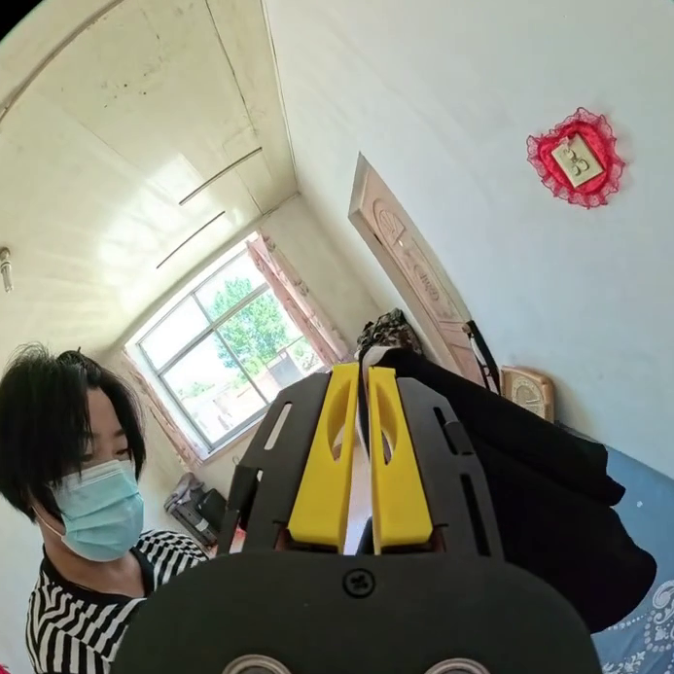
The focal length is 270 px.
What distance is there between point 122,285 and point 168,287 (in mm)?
808

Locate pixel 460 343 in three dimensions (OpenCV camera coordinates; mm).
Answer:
(926, 35, 1912)

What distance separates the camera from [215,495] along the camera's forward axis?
309.7 cm

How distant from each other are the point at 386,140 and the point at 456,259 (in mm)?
672

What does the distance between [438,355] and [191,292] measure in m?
3.240

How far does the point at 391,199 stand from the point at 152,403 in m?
3.747

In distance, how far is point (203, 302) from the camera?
348.8 centimetres

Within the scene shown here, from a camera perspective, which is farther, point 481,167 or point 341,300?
point 341,300

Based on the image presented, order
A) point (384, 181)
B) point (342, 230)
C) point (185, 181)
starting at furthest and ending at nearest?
point (342, 230)
point (185, 181)
point (384, 181)

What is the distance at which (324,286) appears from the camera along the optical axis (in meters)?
3.231

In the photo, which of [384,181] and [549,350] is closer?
[549,350]

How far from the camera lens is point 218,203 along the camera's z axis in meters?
2.532

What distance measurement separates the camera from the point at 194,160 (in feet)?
5.902

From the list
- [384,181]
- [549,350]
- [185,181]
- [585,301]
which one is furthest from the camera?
[185,181]

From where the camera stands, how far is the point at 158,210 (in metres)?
2.018

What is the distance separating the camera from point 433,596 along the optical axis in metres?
0.034

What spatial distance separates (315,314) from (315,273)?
49.9cm

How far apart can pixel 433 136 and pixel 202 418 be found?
12.894ft

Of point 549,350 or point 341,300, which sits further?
point 341,300

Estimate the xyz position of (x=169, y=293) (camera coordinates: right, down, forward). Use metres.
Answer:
(-2.260, -0.642, 3.314)

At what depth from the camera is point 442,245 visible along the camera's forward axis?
1285 mm

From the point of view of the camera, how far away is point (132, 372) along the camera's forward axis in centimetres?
325.2

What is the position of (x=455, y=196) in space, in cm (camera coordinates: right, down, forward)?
(46.9, -58.3, 97.7)
